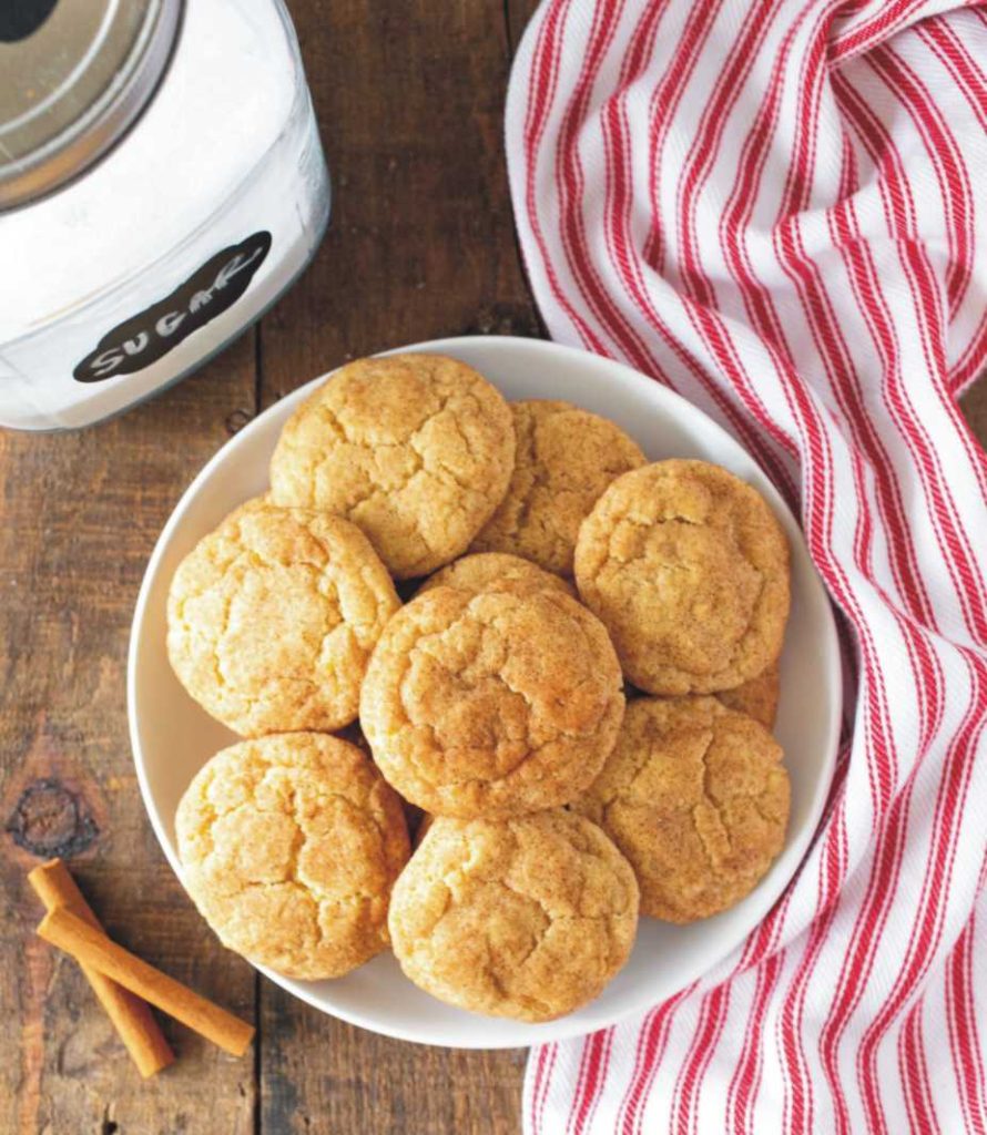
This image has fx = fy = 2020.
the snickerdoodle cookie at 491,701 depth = 59.7 centimetres
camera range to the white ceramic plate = 64.4 centimetres
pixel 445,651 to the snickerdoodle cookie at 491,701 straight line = 2.0 centimetres
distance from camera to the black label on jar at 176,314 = 63.1 centimetres
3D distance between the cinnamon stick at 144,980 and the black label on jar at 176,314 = 22.2 centimetres
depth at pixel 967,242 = 68.7 centimetres
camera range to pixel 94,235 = 57.9 centimetres
